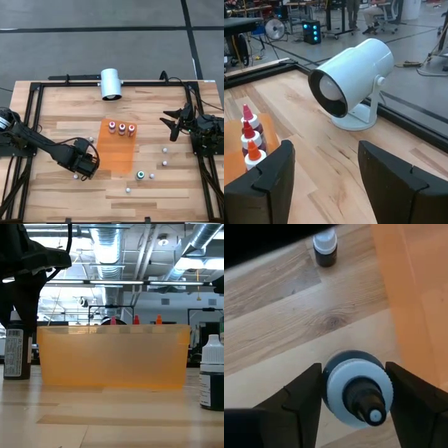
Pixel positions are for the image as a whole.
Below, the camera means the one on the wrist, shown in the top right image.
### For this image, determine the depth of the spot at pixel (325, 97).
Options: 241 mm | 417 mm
417 mm

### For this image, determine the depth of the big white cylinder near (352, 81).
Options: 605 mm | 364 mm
364 mm

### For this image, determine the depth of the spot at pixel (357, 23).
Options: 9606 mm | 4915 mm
4915 mm

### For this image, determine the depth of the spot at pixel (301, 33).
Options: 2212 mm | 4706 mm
4706 mm

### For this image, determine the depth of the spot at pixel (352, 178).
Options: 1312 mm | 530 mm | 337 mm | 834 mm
337 mm

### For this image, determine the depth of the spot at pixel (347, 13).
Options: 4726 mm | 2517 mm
4726 mm

